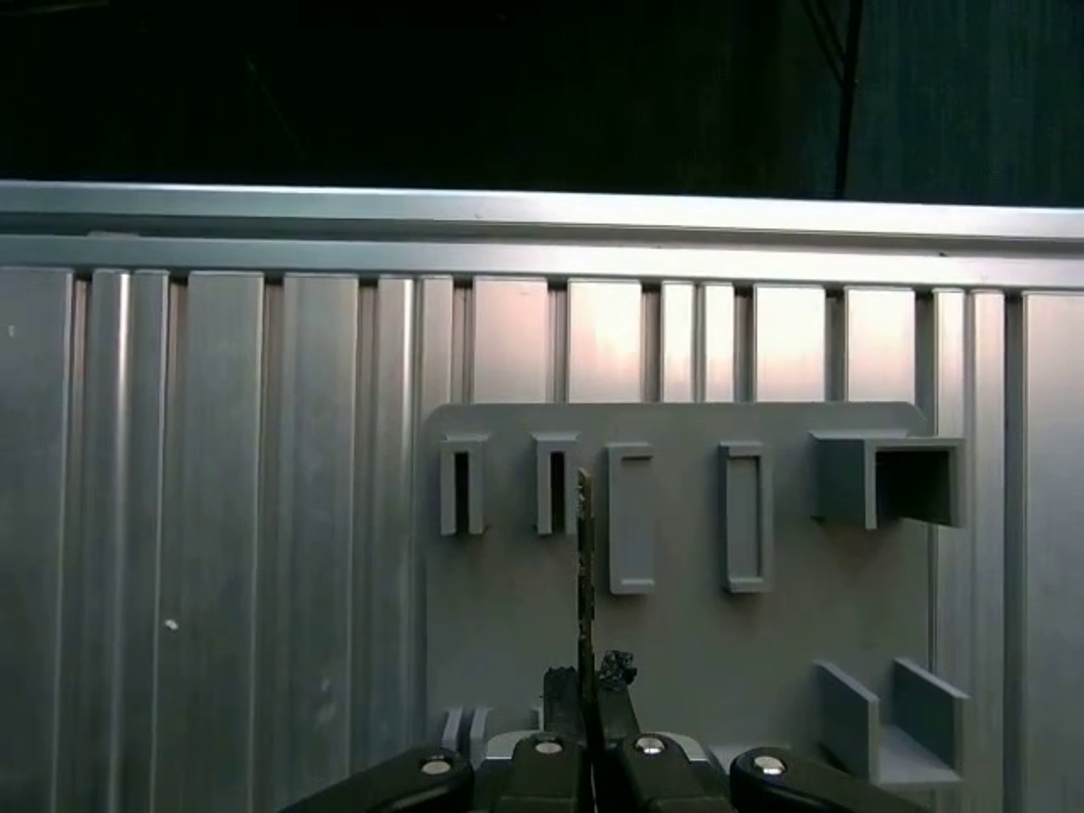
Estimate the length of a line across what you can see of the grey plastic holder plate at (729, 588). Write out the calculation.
Real size ≈ 20.8 cm
Opposite edges: (426, 578), (927, 575)
Size in pixels = √((927 − 426)² + (578 − 575)²) = 501 px
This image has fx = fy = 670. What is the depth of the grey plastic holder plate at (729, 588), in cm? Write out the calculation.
Distance = focal length × real size ÷ size in pixels = 670 × 20.8 ÷ 501 = 27.8 cm
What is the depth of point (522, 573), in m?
0.272
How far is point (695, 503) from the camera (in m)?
0.274
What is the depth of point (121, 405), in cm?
27.5
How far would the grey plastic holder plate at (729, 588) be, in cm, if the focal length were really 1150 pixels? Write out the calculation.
Distance = focal length × real size ÷ size in pixels = 1150 × 20.8 ÷ 501 = 47.7 cm
